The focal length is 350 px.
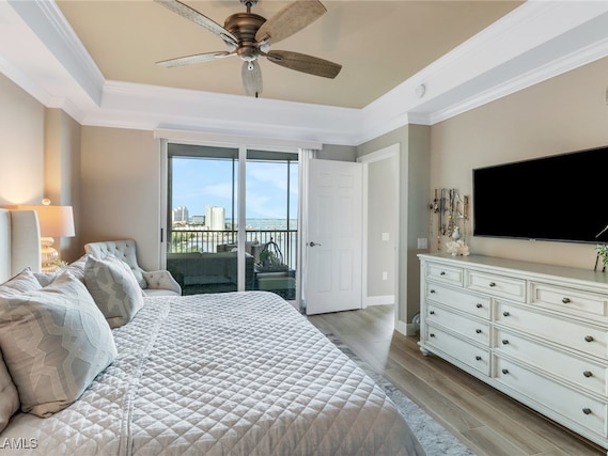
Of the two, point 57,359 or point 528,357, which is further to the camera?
point 528,357

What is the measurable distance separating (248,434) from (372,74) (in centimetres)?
337

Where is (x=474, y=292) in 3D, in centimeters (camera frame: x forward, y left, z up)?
(277, -137, -51)

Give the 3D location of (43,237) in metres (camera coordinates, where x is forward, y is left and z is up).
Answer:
(3.00, 2.24, -0.08)

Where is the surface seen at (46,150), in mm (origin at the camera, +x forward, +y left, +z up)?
(3368, 2484, 752)

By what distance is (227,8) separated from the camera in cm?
241

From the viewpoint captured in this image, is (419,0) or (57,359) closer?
(57,359)

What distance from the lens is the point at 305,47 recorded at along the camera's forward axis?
2924mm

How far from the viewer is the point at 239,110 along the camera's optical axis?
433 centimetres

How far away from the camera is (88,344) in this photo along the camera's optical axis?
4.48ft

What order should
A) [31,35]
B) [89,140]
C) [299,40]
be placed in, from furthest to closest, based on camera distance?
[89,140]
[299,40]
[31,35]

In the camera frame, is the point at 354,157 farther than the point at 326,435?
Yes

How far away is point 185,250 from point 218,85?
2091 mm

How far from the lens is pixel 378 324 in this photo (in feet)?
14.3

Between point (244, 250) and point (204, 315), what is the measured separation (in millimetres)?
2460

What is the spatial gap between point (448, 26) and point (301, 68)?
1.16 m

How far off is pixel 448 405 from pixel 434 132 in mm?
2822

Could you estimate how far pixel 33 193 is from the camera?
10.3ft

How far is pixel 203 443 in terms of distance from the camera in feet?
3.42

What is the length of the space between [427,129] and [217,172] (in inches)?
106

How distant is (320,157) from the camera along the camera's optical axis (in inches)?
196

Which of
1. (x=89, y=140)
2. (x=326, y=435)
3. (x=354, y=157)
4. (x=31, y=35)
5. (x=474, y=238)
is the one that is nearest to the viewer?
(x=326, y=435)

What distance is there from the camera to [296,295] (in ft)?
16.4
